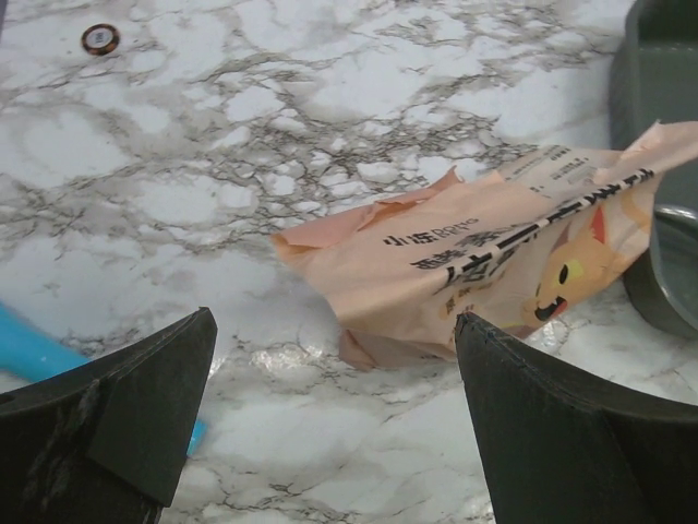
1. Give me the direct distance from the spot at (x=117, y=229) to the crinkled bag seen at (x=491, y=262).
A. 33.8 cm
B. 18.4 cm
A. 33.8 cm
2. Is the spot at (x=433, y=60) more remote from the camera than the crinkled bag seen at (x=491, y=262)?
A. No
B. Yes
B. Yes
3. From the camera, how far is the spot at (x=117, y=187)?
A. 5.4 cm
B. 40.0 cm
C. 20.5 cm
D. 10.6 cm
B. 40.0 cm
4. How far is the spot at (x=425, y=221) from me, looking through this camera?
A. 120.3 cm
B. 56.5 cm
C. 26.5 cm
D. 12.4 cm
C. 26.5 cm
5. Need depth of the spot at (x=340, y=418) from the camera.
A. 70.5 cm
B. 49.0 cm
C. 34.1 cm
C. 34.1 cm
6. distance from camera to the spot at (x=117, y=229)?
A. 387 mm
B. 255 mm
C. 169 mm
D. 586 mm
A. 387 mm
